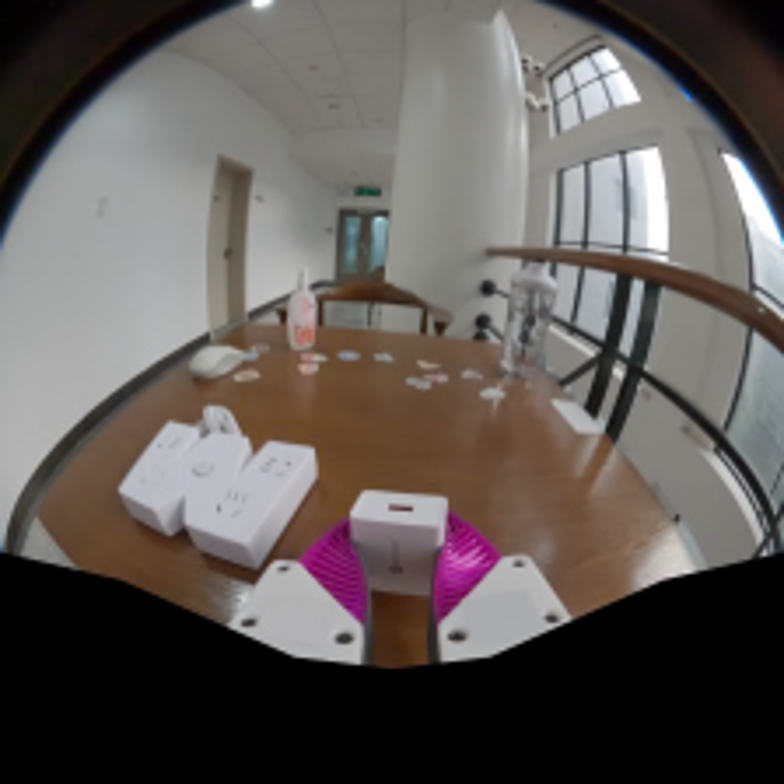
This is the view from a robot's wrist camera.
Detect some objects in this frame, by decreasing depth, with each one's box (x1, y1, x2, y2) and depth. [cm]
- brown wooden chair: [276, 276, 452, 336]; 119.2 cm
- white pink bottle: [287, 270, 315, 350]; 51.3 cm
- clear plastic bottle: [500, 262, 556, 378]; 43.9 cm
- white computer mouse: [189, 346, 245, 378]; 40.1 cm
- white card: [553, 399, 606, 434]; 38.5 cm
- white power strip: [119, 424, 252, 536]; 19.9 cm
- white power strip: [186, 441, 318, 570]; 16.1 cm
- white power strip: [228, 560, 364, 665]; 6.8 cm
- white power strip: [438, 556, 570, 662]; 6.8 cm

